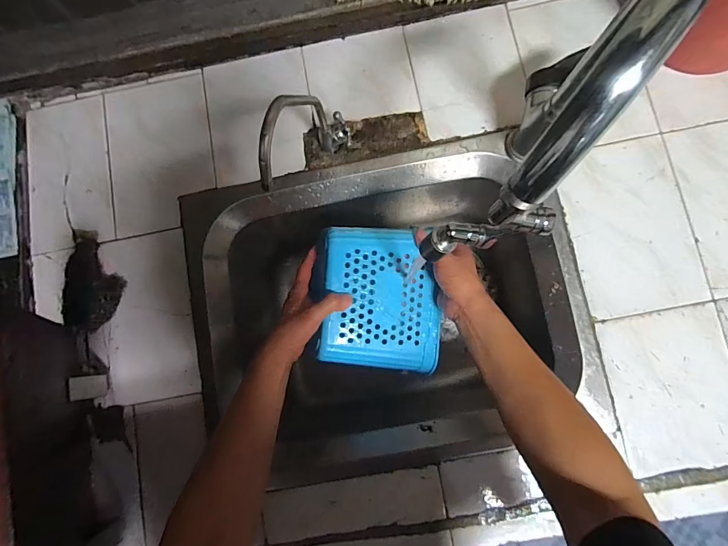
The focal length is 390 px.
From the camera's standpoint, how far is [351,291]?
0.463 meters

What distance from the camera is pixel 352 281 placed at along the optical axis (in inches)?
18.29

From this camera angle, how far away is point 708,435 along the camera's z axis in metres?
0.445

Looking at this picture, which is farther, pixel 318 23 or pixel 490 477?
pixel 318 23

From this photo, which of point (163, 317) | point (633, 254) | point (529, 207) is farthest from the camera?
point (163, 317)

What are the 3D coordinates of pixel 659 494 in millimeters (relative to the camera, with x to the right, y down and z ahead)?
(346, 259, 441)

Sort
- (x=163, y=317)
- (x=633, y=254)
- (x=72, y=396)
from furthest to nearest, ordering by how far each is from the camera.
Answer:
(x=163, y=317) → (x=633, y=254) → (x=72, y=396)

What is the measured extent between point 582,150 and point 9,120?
72.5cm

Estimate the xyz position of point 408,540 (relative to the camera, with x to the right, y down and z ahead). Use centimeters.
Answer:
(5.4, 32.4, 46.1)

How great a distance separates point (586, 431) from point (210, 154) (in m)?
0.558

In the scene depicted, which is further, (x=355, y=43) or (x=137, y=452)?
(x=355, y=43)

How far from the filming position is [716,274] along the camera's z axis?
0.466m

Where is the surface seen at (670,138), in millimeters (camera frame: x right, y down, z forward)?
(401, -176, 497)

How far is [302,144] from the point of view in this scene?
1.770 feet

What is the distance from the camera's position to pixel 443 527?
1.511 ft

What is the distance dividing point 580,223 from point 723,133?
0.720ft

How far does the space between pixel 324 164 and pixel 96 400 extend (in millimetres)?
431

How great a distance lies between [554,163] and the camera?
0.671ft

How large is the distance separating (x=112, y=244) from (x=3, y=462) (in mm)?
325

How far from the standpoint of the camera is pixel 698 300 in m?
0.462

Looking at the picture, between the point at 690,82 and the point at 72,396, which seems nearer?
the point at 72,396

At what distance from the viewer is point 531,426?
1.145 feet

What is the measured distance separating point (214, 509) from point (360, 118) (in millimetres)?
491
